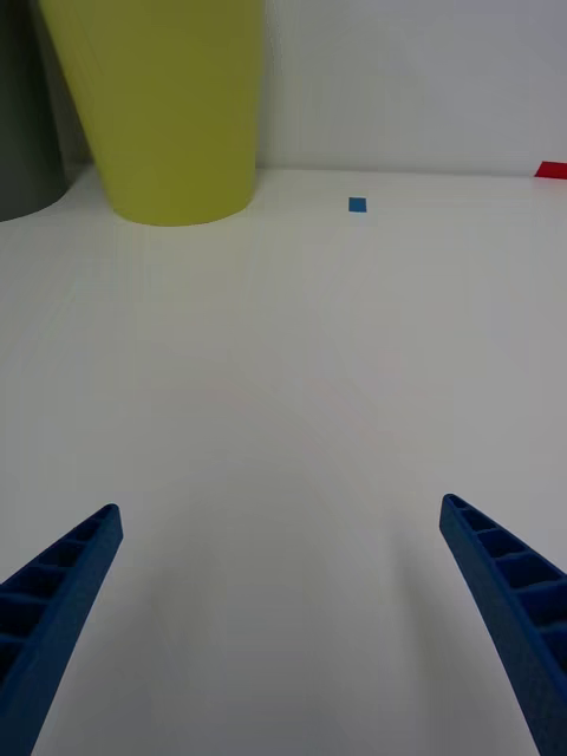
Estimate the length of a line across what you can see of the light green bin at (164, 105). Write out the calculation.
Actual size ~ 16.1 cm
Opposite edges: (78, 113), (258, 113)
Size in pixels = 258 - 78 = 180 px
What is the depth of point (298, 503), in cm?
22.7
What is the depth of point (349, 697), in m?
0.17
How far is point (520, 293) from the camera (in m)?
0.37
